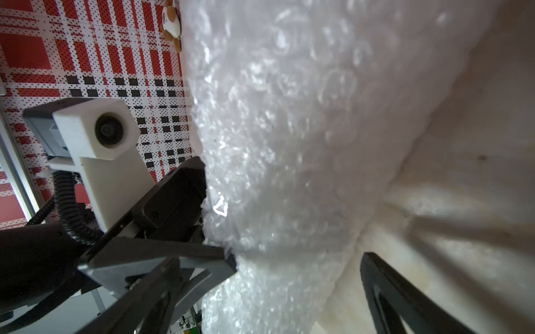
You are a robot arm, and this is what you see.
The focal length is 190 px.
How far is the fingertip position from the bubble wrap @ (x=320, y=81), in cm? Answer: 8.5
